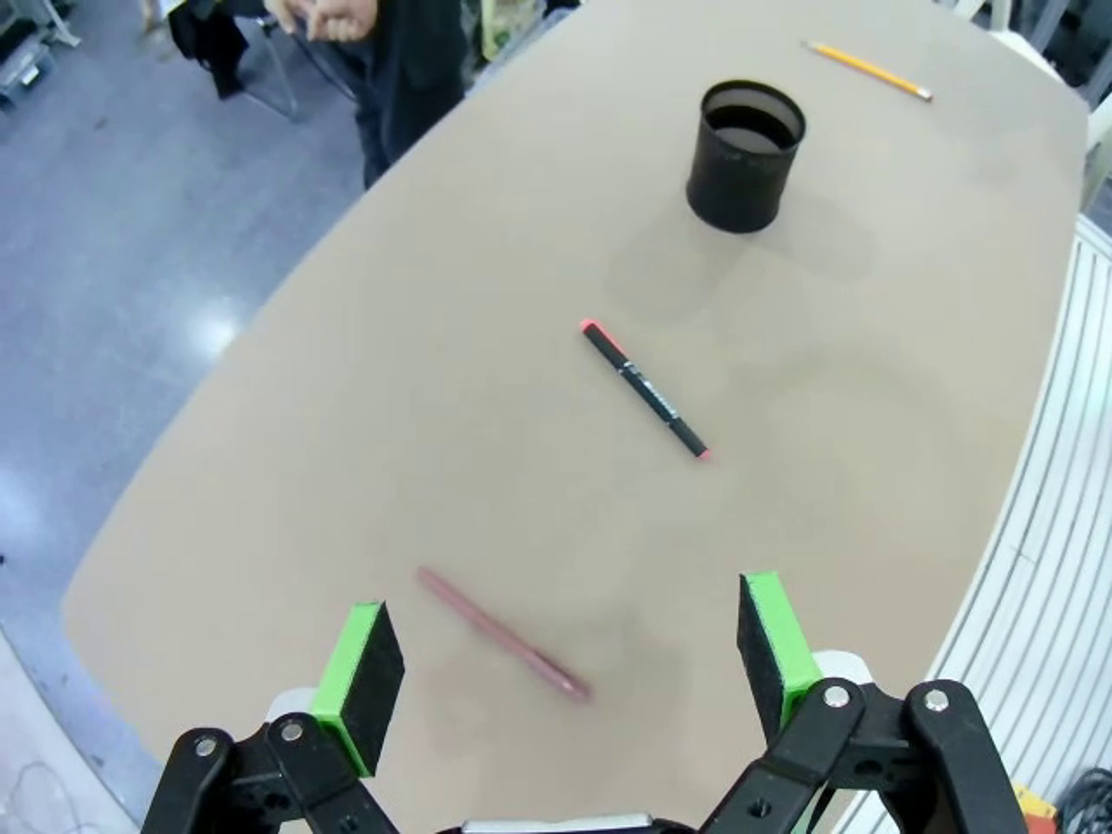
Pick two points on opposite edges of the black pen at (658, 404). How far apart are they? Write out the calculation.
Physical size ~ 13.7 cm
Edge pixels: (583, 321), (707, 457)
Size in the image = sqrt((707 - 583)**2 + (457 - 321)**2) = 184 px
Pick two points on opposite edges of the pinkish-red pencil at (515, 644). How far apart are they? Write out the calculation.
Physical size ~ 14.6 cm
Edge pixels: (417, 571), (588, 699)
Size in the image = sqrt((588 - 417)**2 + (699 - 571)**2) = 214 px
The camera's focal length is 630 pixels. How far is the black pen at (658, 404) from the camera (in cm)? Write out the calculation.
Distance = focal length * physical size / size in the image = 630 * 13.7 / 184 = 46.9 cm
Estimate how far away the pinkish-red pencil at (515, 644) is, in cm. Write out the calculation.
Distance = focal length * physical size / size in the image = 630 * 14.6 / 214 = 43.0 cm
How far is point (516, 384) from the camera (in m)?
0.467
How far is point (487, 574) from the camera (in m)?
0.425
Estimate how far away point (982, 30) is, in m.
0.593
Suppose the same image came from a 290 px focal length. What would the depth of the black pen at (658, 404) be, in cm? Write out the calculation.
Distance = focal length * physical size / size in the image = 290 * 13.7 / 184 = 21.6 cm
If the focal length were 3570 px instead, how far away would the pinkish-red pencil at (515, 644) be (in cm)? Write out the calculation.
Distance = focal length * physical size / size in the image = 3570 * 14.6 / 214 = 243.6 cm
